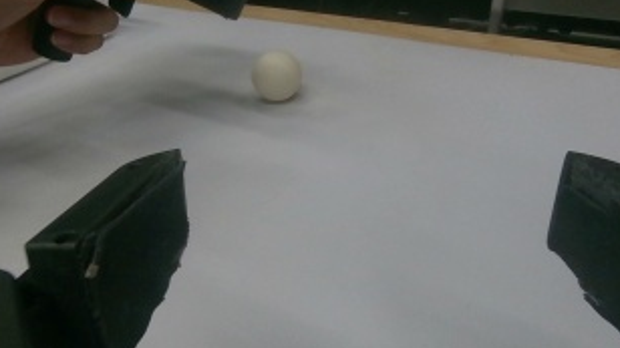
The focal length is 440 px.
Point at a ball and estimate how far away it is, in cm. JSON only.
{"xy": [276, 75], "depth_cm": 32.7}
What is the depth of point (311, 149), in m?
0.291
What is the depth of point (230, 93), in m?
0.367
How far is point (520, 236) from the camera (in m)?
0.217
